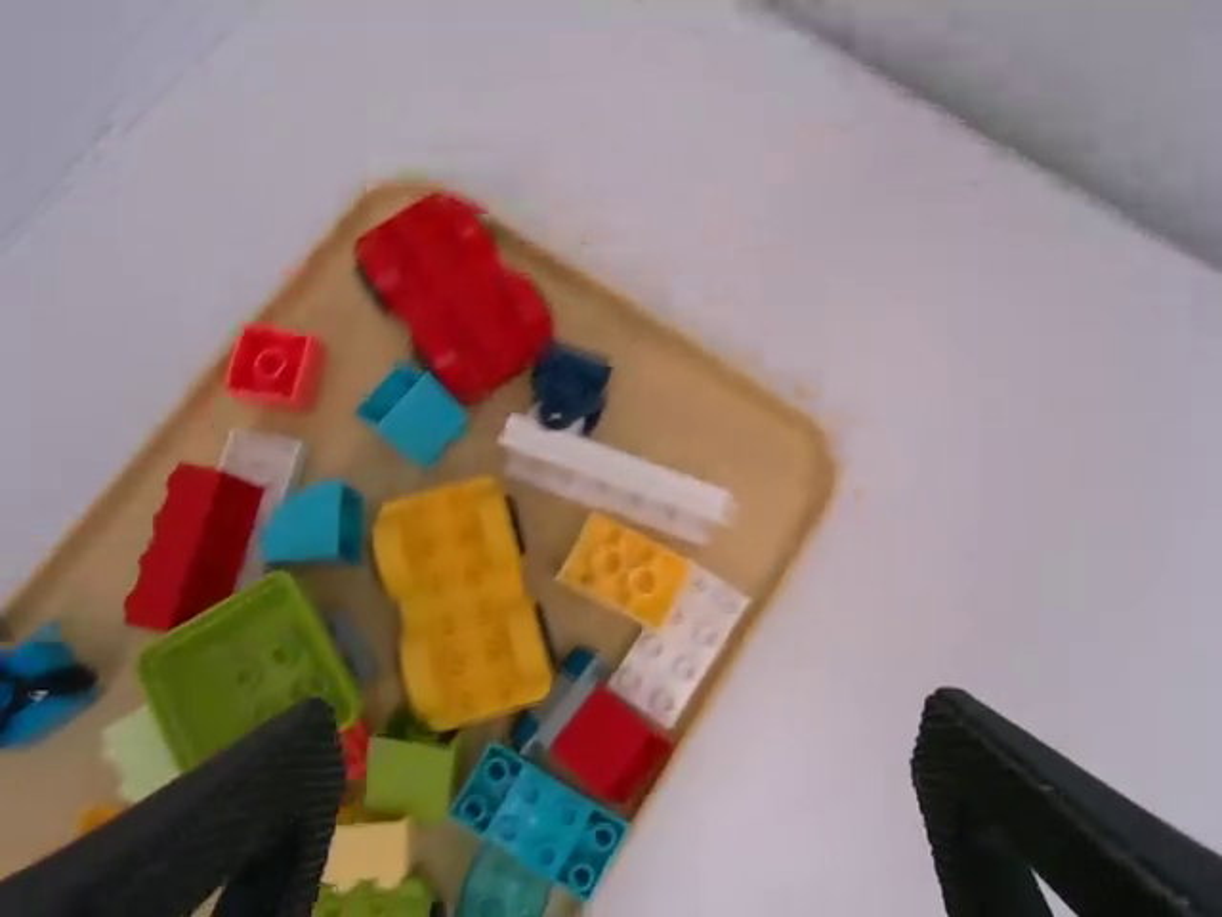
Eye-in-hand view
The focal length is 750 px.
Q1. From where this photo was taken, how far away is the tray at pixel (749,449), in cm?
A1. It's 35.2 centimetres away.

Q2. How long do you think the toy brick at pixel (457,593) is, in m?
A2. I'd say 0.098 metres.

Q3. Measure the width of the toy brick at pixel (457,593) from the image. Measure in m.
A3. Close to 0.053 metres.

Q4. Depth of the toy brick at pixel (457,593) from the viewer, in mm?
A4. 310 millimetres.

